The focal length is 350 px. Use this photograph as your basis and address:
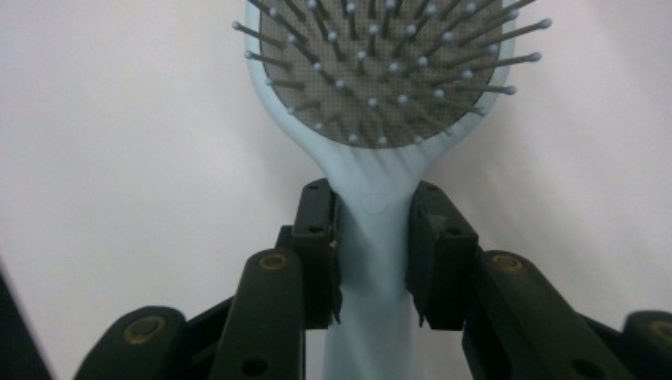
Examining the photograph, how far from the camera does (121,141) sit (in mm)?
130

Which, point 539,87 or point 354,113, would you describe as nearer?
point 354,113

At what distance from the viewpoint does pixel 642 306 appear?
0.423 feet

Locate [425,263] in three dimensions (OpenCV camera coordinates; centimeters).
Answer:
(2.0, 1.7, 7.7)

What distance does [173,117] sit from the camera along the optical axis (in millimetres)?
131

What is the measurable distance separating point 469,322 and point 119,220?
124mm

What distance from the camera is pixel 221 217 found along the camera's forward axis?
129mm

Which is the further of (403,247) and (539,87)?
(539,87)

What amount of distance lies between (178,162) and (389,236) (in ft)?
0.289

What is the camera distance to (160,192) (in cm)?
13.0

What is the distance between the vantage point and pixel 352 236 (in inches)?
3.40

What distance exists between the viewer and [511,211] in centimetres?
13.1

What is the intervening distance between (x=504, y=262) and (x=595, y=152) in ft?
0.312

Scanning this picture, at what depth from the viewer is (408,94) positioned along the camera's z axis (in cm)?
8.0

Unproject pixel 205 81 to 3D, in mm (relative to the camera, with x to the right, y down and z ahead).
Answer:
(-50, -42, 132)

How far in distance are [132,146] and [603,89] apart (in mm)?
183

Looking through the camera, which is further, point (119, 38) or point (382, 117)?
point (119, 38)

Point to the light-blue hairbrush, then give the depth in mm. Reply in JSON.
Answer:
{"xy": [379, 95], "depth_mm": 80}
